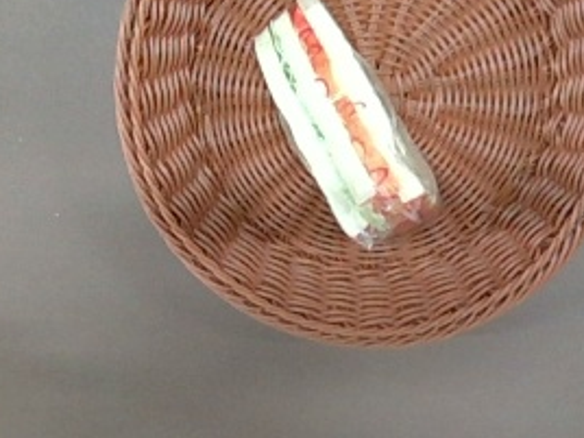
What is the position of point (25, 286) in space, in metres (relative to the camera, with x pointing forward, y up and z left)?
(0.591, -0.048, 0.184)

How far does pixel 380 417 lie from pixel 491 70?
0.248m

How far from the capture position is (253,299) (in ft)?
1.718

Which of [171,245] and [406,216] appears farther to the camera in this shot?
[171,245]

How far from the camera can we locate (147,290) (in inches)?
23.00

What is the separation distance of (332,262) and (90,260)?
0.545 feet

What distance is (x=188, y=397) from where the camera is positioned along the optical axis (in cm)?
60.1

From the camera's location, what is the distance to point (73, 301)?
591mm

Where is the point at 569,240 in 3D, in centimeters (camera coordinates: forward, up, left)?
(49.1, -1.3, -16.3)

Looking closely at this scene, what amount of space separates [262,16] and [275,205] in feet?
0.377

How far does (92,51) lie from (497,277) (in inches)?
11.33

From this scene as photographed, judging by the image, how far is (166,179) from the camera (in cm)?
51.9

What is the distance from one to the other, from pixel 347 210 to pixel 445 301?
0.379ft

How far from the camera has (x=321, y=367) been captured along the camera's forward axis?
1.925ft

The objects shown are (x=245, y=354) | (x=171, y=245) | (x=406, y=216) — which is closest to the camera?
(x=406, y=216)

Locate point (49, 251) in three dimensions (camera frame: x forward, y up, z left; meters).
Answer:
(0.583, -0.024, 0.164)

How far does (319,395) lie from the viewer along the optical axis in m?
0.592

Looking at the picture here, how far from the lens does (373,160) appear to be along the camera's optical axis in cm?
43.8

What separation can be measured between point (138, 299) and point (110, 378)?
0.215 feet

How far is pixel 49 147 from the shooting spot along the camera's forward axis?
566 millimetres

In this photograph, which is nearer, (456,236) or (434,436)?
(456,236)

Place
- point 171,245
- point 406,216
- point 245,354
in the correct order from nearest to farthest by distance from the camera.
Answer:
point 406,216, point 171,245, point 245,354
